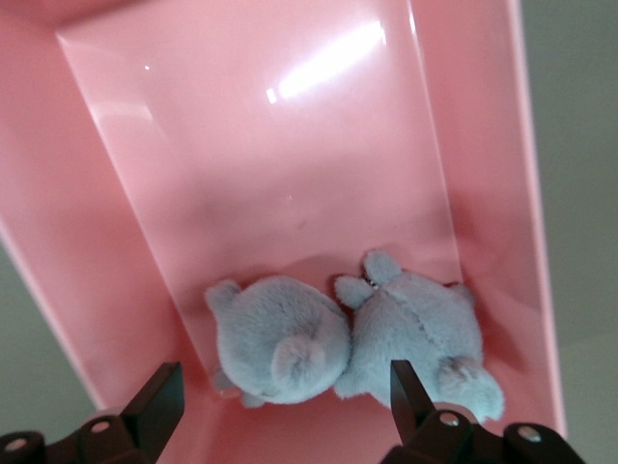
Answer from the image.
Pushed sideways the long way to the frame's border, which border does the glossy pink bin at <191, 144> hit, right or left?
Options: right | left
right
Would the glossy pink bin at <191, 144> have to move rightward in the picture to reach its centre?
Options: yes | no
yes
